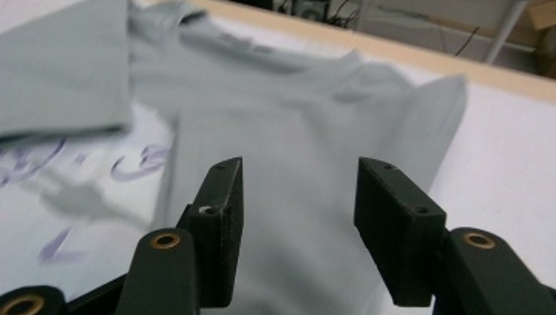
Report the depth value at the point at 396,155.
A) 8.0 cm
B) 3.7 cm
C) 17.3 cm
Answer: C) 17.3 cm
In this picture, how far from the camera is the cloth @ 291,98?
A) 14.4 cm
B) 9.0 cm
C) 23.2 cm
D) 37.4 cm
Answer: C) 23.2 cm
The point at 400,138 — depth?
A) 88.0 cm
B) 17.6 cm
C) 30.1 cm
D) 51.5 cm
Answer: B) 17.6 cm
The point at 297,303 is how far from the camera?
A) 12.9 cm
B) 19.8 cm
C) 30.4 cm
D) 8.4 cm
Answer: A) 12.9 cm
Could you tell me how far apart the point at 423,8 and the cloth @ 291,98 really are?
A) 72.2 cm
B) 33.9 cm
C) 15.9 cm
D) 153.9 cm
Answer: D) 153.9 cm
